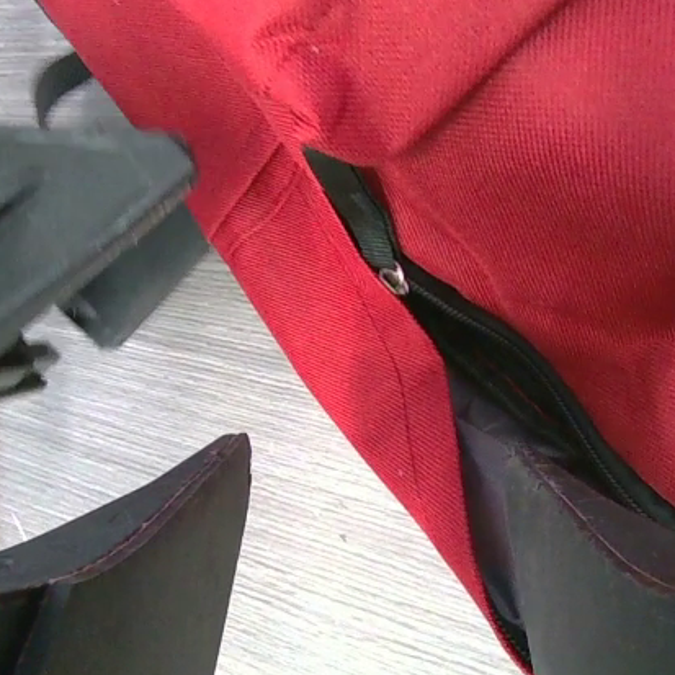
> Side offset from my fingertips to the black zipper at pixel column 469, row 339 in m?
Maybe 0.026 meters right.
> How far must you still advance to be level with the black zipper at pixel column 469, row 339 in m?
0.044 meters or so.
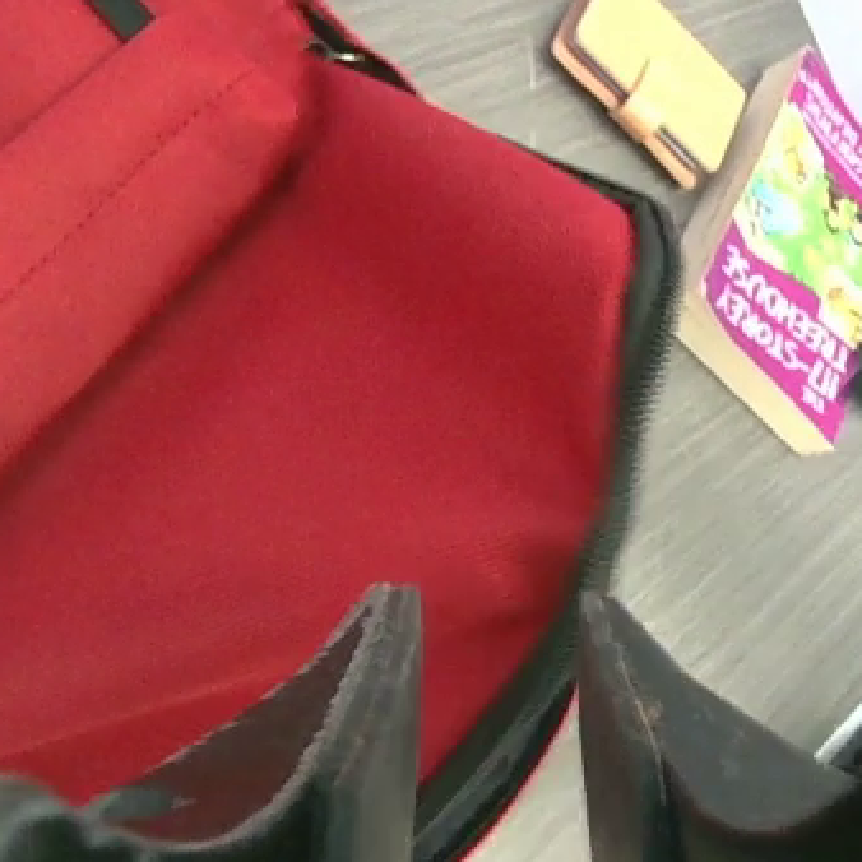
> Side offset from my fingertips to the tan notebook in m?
Maybe 0.073 meters right.
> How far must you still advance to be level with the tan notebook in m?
0.404 meters or so.
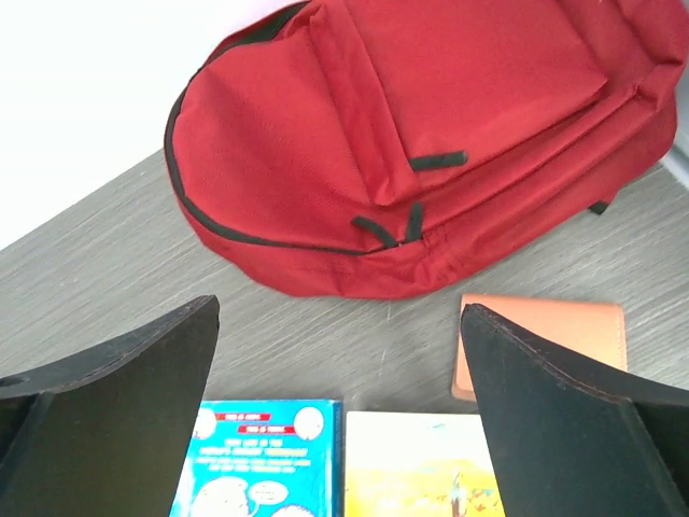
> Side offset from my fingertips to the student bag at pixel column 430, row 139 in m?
Maybe 0.067 meters right.
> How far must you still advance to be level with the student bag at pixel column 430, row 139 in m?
0.198 meters or so.
